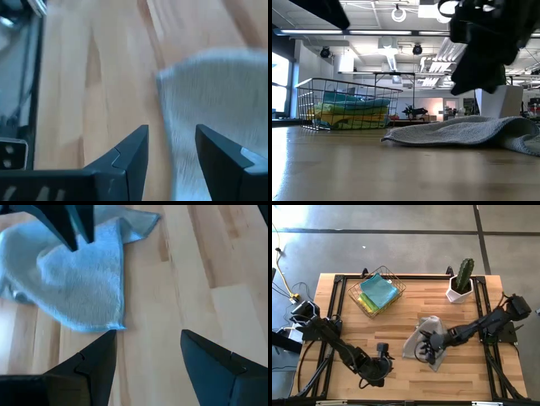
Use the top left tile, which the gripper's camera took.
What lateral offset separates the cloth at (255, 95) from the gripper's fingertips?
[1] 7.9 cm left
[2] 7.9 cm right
2
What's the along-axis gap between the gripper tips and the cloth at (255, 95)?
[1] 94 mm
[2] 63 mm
2
